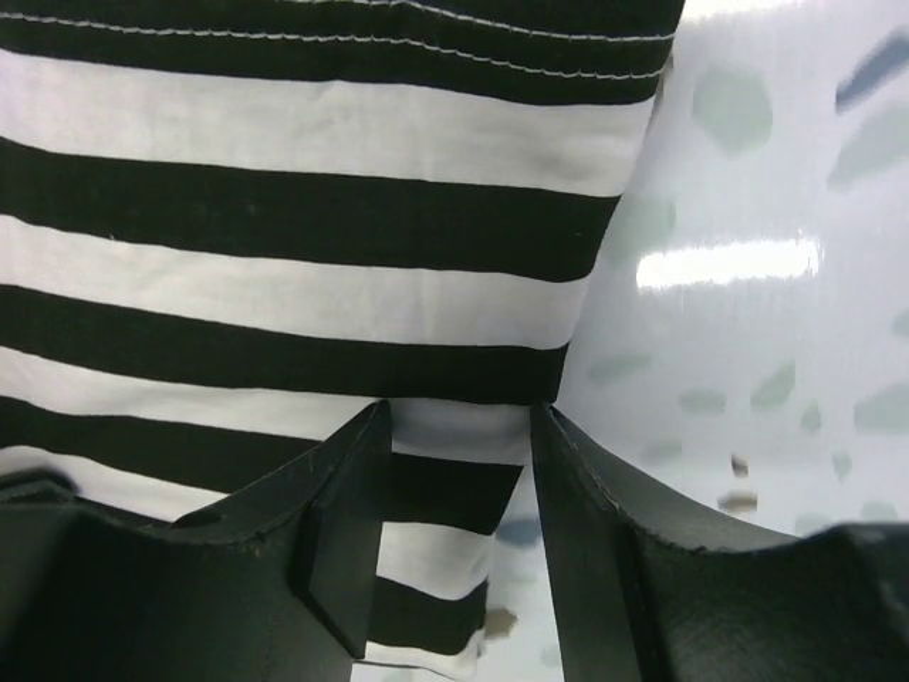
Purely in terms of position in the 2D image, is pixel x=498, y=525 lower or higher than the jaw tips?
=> lower
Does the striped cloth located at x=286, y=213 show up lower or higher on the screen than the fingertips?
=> higher
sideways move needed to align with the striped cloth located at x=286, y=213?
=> left by 1.5 inches
